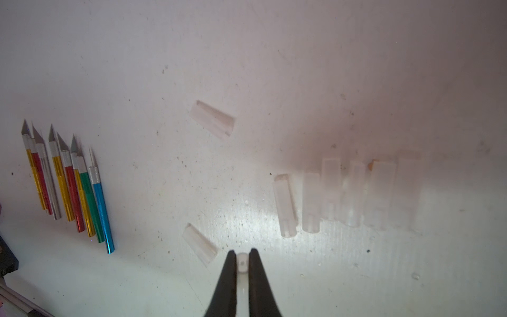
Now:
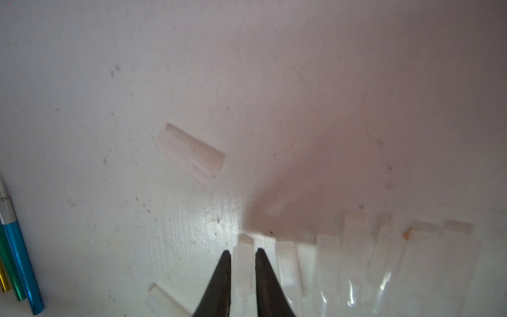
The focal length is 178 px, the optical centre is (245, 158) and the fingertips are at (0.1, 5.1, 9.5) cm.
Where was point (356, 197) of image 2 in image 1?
[329, 139]
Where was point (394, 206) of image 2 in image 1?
[359, 143]
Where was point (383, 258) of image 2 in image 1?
[353, 185]
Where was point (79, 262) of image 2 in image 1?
[138, 210]
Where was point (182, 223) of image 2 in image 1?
[208, 173]
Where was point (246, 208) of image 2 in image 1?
[252, 156]
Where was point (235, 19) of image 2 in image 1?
[238, 25]
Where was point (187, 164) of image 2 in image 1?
[210, 128]
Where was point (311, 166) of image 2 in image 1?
[295, 119]
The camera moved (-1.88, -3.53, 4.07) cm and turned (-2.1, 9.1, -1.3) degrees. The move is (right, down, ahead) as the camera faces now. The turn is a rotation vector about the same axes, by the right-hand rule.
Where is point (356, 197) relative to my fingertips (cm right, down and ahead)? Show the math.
In image 1: (329, 139)
Lens distortion: small
With the camera's turn undone = (329, 139) rotated by (2.1, -9.1, 1.3) degrees = (297, 135)
Disparity in y = 135 - 197 = -62 px
Pixels from centre = 135 - 158 = -23 px
Depth = (focal length * move down - pixels from centre * move ahead) / disparity = (178 * (-3.53) - (-23) * 4.07) / (-62) = (-628.34 - (-93.61)) / (-62) = -534.73 / (-62) = 8.6 cm
Right of the camera = (x - centre x) * depth / focal length = (356 - 245) * 8.6 / 178 = 5.4 cm
Down from the camera = (y - centre y) * depth / focal length = (197 - 158) * 8.6 / 178 = 1.9 cm
Offset = (right, down, depth) - fingertips = (5.4, 1.9, 8.6) - (0.1, 5.1, 9.5) = (5.3, -3.2, -0.9) cm
Is that point where the fingertips would close? no
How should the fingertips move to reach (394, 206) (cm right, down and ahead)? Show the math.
In image 1: (359, 143)
Lens distortion: small
With the camera's turn undone = (359, 143) rotated by (2.1, -9.1, 1.3) degrees = (323, 140)
Disparity in x = 323 - 394 = -71 px
Pixels from centre = 323 - 245 = 78 px
Depth = (focal length * move right - pixels from centre * move ahead) / disparity = (178 * (-1.88) - 78 * 4.07) / (-71) = (-334.64 - 317.46) / (-71) = -652.1 / (-71) = 9.2 cm
Right of the camera ~ 7.8 cm
Down from the camera ~ 2.3 cm
Offset = (right, down, depth) - fingertips = (7.8, 2.3, 9.2) - (0.1, 5.1, 9.5) = (7.7, -2.8, -0.3) cm
Is that point where the fingertips would close? no
